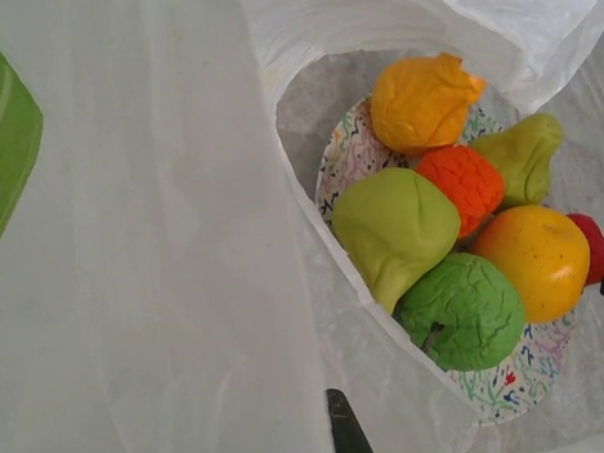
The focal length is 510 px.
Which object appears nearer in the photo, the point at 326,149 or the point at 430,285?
the point at 430,285

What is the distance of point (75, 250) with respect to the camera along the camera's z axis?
0.767ft

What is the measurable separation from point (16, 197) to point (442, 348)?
235 mm

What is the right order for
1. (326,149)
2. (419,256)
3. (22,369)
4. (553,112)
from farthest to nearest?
(553,112) > (326,149) > (419,256) > (22,369)

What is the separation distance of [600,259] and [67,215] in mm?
346

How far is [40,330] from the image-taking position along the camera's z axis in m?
0.23

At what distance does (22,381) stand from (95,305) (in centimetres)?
4.4

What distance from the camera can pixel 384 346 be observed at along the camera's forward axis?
11.40 inches

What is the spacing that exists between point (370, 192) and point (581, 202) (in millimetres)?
314

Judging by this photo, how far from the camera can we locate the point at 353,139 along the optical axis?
346 mm

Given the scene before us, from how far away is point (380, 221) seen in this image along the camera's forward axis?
0.27m

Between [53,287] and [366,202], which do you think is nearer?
[53,287]

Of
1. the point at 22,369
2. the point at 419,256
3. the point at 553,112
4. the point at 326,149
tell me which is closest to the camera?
the point at 22,369

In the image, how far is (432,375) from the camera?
0.30 meters

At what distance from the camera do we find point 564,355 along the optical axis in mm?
387

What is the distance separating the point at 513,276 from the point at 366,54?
0.654 feet

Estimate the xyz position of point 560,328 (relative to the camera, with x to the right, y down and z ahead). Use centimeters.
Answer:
(20.7, 8.2, 39.5)

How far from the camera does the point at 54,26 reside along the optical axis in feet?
0.80

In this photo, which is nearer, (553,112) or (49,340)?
(49,340)

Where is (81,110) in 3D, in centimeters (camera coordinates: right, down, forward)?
(-10.2, -5.4, 23.7)

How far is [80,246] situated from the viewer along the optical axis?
234 mm

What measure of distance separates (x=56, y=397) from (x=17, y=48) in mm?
164

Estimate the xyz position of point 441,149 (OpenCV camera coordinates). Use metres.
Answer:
(0.091, -0.050, 0.331)
